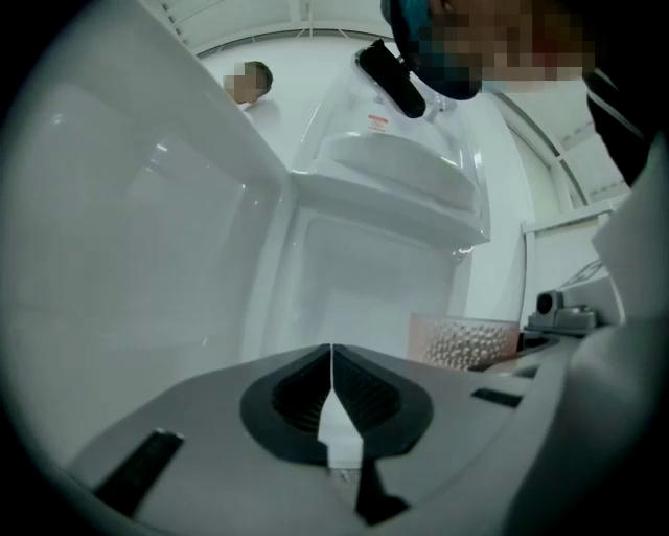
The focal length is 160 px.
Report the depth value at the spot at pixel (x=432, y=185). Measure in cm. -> Approximately 15.4cm.
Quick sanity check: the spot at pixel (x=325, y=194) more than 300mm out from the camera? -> Nope
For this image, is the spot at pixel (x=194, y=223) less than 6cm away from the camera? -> Nope
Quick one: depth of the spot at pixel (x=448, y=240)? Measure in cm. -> It's 20.3cm away.
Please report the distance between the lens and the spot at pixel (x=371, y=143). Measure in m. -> I'd estimate 0.141m.
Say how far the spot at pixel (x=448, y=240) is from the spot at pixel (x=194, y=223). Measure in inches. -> About 12.0in apart.
